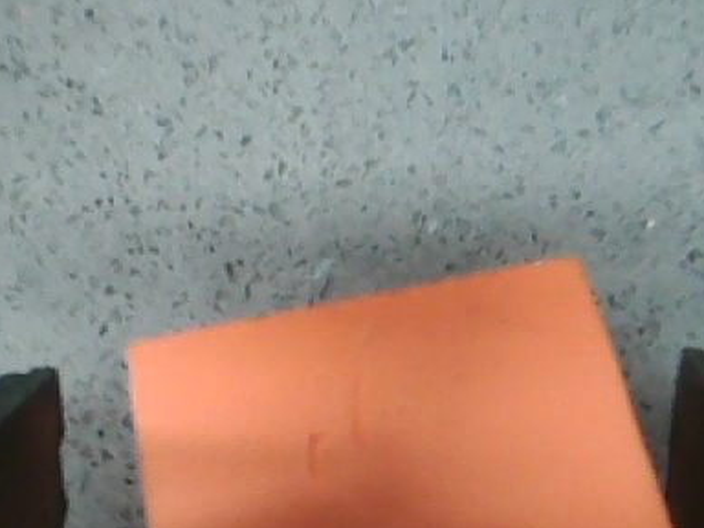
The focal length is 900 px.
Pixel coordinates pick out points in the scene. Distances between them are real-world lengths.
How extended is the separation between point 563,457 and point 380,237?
80 mm

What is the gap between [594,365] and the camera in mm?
112

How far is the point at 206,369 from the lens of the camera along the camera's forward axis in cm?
10.9

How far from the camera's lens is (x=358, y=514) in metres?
0.104

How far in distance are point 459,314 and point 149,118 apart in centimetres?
9.9

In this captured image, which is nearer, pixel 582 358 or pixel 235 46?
pixel 582 358

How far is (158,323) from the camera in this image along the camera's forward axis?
172 mm

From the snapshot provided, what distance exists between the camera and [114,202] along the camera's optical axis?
7.07 inches

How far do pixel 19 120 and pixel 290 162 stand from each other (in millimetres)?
56

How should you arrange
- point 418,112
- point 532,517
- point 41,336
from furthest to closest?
point 418,112 > point 41,336 > point 532,517

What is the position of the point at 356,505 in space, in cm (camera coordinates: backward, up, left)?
(-10.4, -2.7, -0.1)

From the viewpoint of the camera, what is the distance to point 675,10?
0.670ft

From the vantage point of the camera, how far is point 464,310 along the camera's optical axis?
0.373 feet

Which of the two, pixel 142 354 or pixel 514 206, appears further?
pixel 514 206

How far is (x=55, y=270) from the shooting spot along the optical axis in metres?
0.174

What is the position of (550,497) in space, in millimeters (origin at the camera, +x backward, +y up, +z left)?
(-106, -27, -23)

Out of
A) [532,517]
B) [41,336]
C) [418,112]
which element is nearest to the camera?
[532,517]

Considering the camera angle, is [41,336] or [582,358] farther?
[41,336]

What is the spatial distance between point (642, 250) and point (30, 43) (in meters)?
0.135

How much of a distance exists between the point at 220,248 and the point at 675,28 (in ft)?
0.375

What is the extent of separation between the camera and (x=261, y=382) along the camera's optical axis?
10.9cm

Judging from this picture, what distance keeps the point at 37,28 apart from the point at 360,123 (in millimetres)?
72

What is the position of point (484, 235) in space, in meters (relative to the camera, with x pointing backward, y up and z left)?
(-0.182, 0.006, -0.027)
